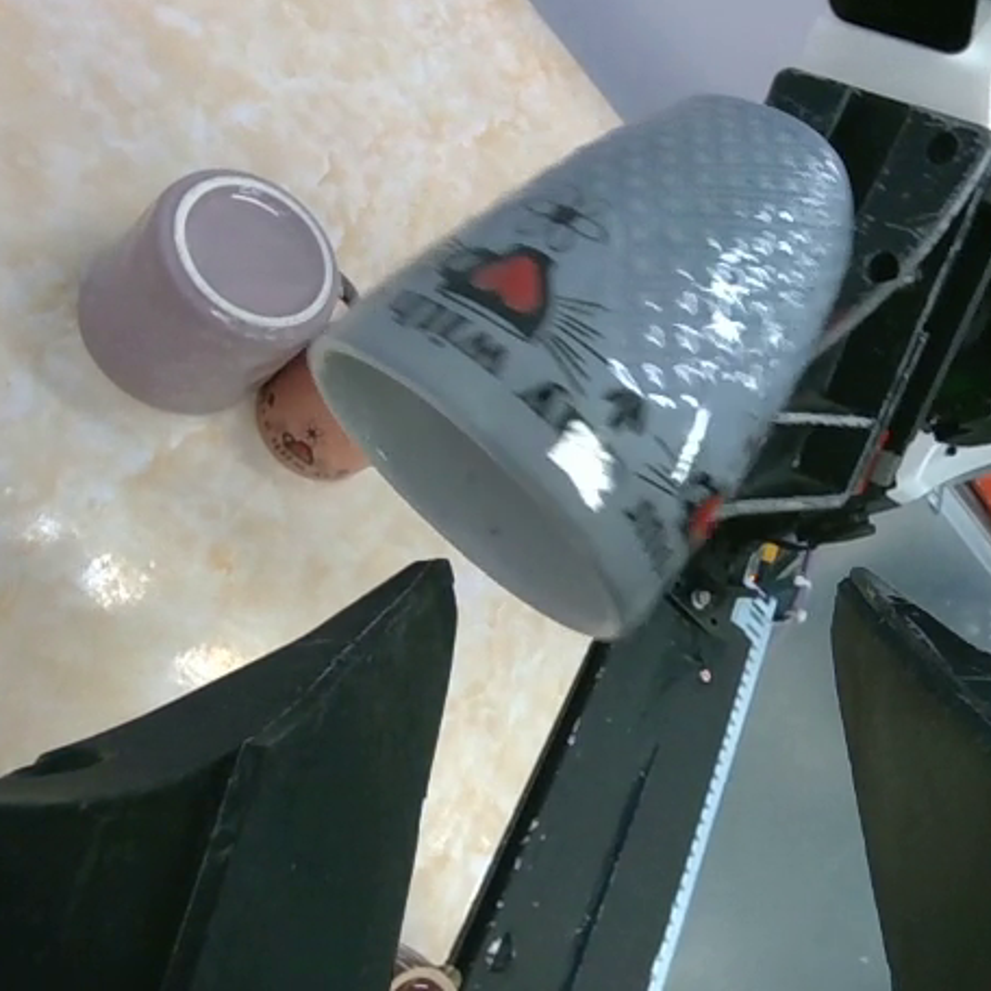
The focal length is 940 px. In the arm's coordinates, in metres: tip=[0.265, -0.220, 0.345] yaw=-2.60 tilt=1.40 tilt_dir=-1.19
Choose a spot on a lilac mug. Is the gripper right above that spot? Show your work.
Lilac mug: at (220, 283)
Going straight down, the gripper lands at: (74, 798)
Error right in the picture ≈ -0.014 m (as if seen from straight overhead; perspective puts the point's pixel right of the landing spot)
Error up in the picture ≈ 0.193 m
Picture right, in the arm's axes = (cos(yaw), sin(yaw)) = (cos(-2.60), sin(-2.60)) = (-0.857, -0.516)
Picture up, in the arm's axes = (-sin(yaw), cos(yaw)) = (0.516, -0.857)
Move = error right × picture right + error up × picture up = -0.014 × (-0.857, -0.516) + 0.193 × (0.516, -0.857) = (0.112, -0.158) m
New position = tip + move = (0.265, -0.220) + (0.112, -0.158) = (0.377, -0.378) m
Length of the move = √(0.112² + (-0.158)²) = 0.194 m
Lined up (within 0.02 m)? 0.194 ≥ 0.02, so no
